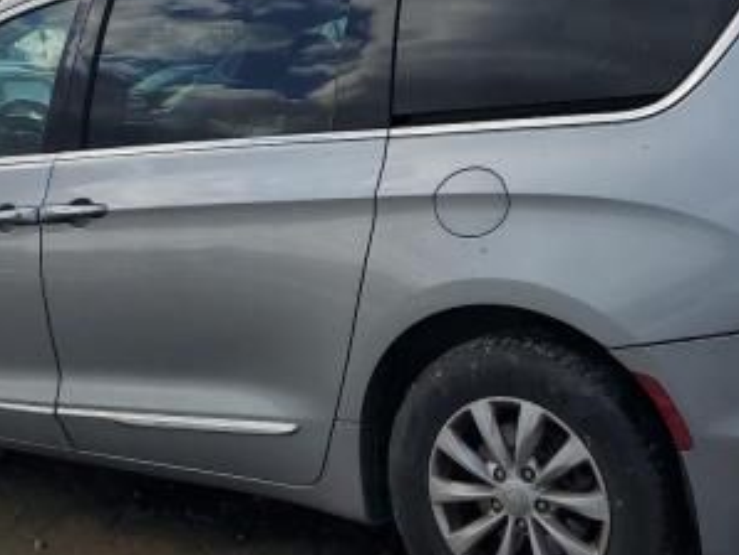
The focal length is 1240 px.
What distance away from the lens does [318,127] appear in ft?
10.5

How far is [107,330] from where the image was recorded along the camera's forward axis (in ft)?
11.8

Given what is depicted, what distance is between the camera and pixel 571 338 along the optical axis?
2.80m

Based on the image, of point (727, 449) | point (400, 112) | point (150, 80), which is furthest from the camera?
point (150, 80)

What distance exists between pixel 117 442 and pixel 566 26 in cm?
179

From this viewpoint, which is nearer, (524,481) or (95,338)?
(524,481)

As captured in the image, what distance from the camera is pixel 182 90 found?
352cm

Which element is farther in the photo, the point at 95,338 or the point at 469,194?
the point at 95,338

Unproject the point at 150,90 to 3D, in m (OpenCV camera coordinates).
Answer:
(-0.62, -0.54, 3.60)

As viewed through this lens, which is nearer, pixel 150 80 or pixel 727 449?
pixel 727 449

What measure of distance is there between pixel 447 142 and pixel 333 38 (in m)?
0.52

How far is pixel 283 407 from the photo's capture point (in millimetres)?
3250

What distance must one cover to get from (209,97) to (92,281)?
622 mm

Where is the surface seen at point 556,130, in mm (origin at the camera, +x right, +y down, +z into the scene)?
(420, -331, 2765)

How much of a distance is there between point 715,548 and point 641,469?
9.2 inches

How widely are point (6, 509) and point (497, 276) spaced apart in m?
2.24

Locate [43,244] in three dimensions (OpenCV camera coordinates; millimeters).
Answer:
(-948, -98, 3698)

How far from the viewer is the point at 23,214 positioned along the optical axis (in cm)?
374

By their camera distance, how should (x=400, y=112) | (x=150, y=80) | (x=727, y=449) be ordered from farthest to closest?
(x=150, y=80) → (x=400, y=112) → (x=727, y=449)

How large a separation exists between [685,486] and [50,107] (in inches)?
87.7

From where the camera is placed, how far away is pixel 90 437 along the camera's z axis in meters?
3.73

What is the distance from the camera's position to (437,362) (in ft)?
9.74

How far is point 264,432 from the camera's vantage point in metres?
3.29
